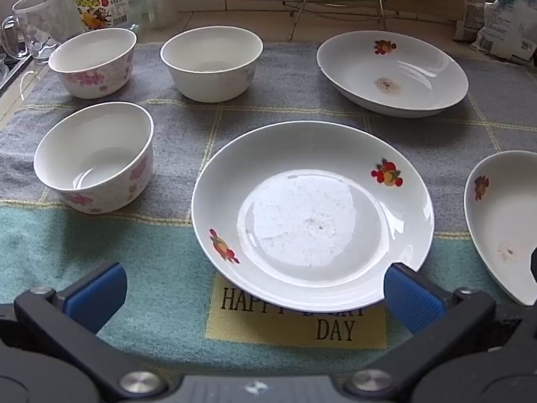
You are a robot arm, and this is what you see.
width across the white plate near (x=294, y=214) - 175 millimeters.
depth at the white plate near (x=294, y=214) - 305 millimeters.
